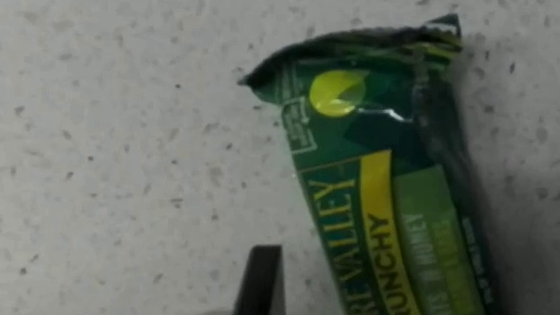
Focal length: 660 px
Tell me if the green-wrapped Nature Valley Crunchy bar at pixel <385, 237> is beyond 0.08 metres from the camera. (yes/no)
yes
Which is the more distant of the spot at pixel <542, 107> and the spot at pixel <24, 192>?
the spot at pixel <24, 192>
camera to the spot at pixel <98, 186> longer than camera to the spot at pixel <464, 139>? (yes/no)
yes
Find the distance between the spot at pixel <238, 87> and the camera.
0.187 metres
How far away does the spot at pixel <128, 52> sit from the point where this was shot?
0.193 metres
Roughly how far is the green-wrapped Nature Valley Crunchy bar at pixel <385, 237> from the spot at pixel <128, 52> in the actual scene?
0.090 metres
